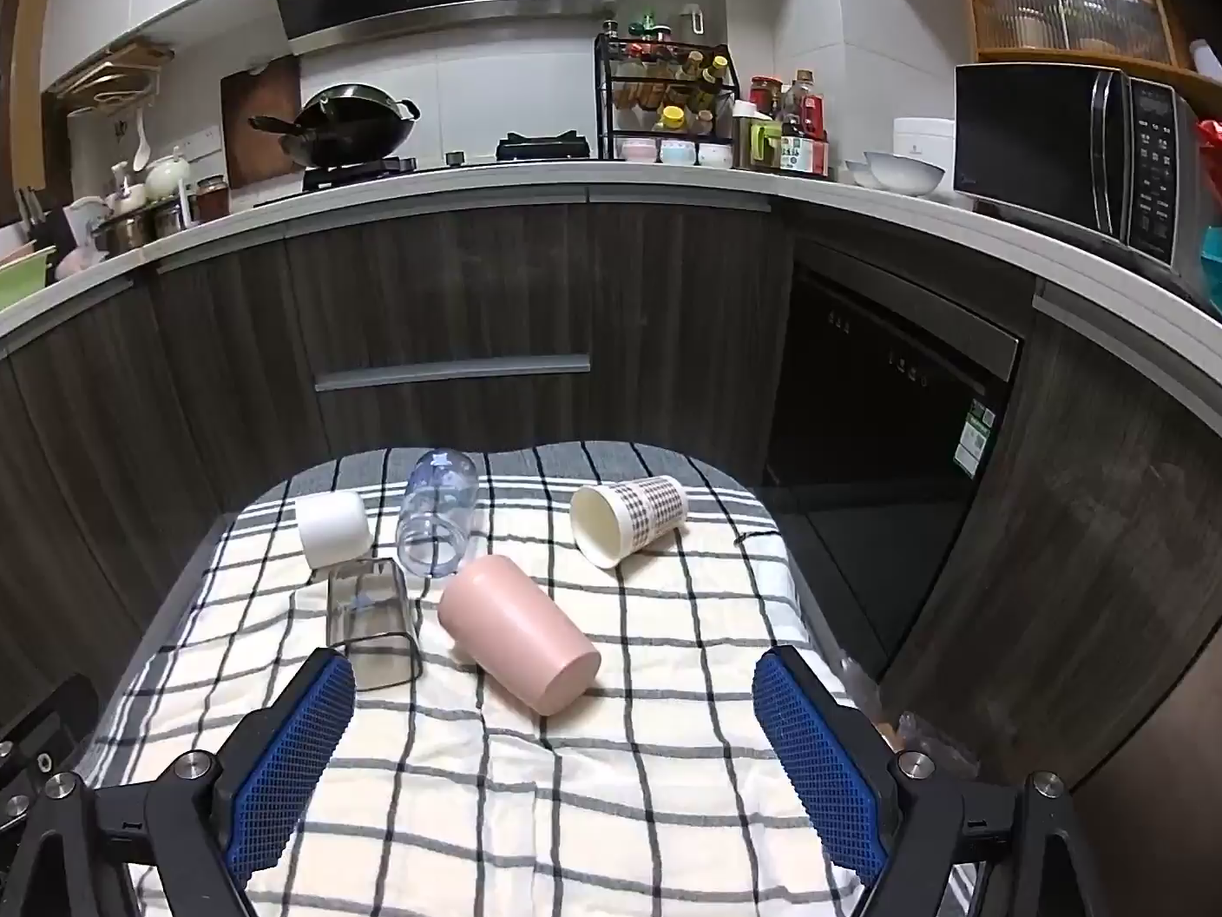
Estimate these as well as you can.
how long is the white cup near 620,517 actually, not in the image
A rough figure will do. Probably 11 centimeters.
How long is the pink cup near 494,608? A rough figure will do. Around 12 centimeters long.
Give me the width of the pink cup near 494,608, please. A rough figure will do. 7 centimeters wide.
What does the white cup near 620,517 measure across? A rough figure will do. About 6 centimeters, judging by the image.
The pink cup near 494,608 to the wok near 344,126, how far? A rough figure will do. Around 112 centimeters.
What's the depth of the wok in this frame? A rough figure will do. About 88 centimeters.
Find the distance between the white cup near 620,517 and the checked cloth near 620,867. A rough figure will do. Roughly 27 centimeters in a straight line.
